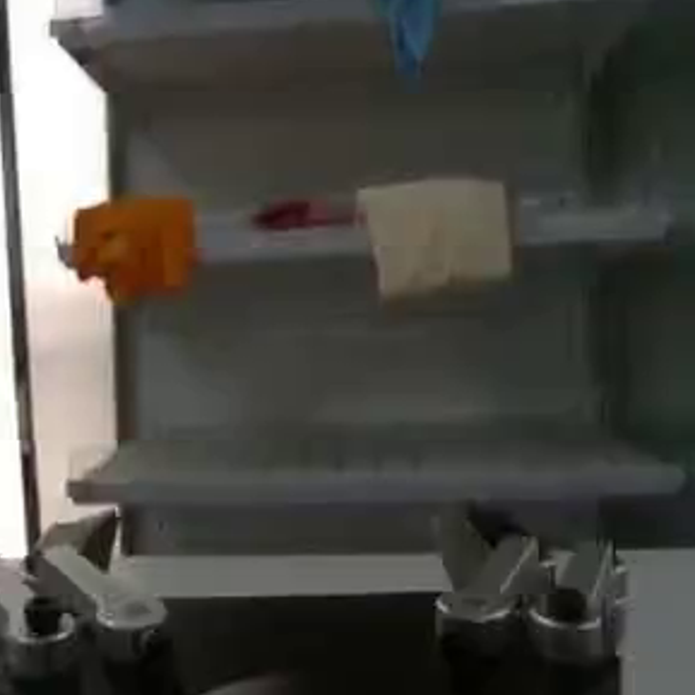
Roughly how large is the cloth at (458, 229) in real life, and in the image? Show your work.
True size ≈ 19.8 cm
Endpoints: (371, 245), (511, 221)
Size in pixels = √((511 - 371)² + (245 - 221)²) = 142 px
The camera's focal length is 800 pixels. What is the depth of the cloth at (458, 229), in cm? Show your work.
Depth = focal length × true size / size in pixels = 800 × 19.8 / 142 = 111.5 cm
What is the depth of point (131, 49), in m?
1.271
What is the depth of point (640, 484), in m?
1.124
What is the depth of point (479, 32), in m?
1.242
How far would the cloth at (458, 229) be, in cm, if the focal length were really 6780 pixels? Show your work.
Depth = focal length × true size / size in pixels = 6780 × 19.8 / 142 = 945.4 cm
